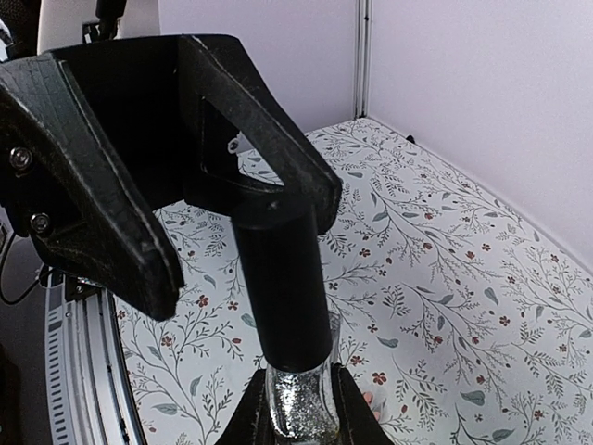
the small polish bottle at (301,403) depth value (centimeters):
6.4
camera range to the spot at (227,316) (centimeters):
39.8
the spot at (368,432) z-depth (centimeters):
5.7
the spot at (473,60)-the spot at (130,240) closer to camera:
spot at (130,240)
